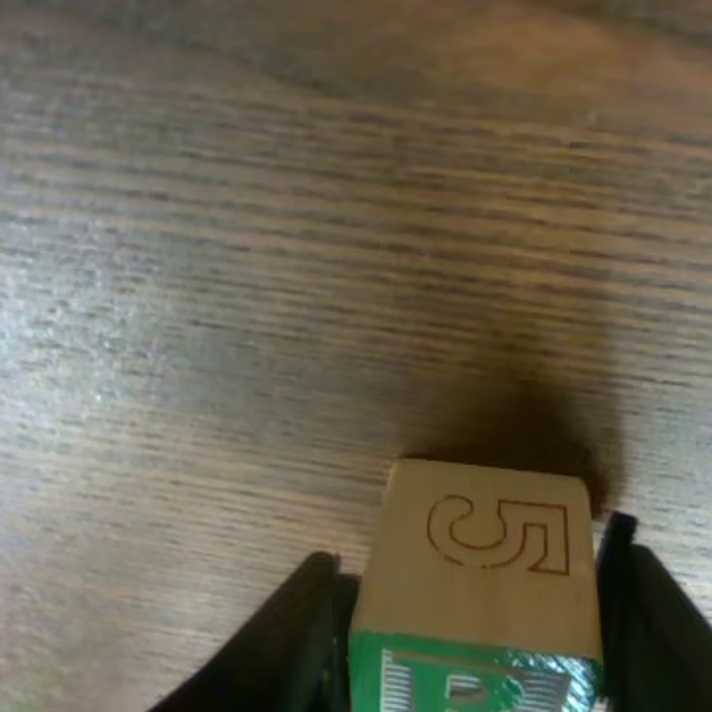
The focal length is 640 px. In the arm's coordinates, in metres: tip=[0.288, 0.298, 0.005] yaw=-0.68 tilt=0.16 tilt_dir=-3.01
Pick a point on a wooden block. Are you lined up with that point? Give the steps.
Wooden block: at (475, 629)
Spot straight below the gripper: (436, 589)
Error right in the picture ≈ 0.006 m
Error up in the picture ≈ 0.012 m (measured in the arm's xy plane; from this camera angle, the point appears below the landing spot)
Picture right, in the arm's axes = (cos(yaw), sin(yaw)) = (cos(-0.68), sin(-0.68)) = (0.778, -0.629)
Picture up, in the arm's axes = (-sin(yaw), cos(yaw)) = (0.629, 0.778)
Move = error right * picture right + error up * picture up = 0.006 * (0.778, -0.629) + 0.012 * (0.629, 0.778) = (0.012, 0.006) m
New position = tip + move = (0.288, 0.298) + (0.012, 0.006) = (0.300, 0.304) m
Length of the move = sqrt(0.012^2 + 0.006^2) = 0.013 m
Lined up (within 0.02 m)? 0.013 < 0.02, so yes
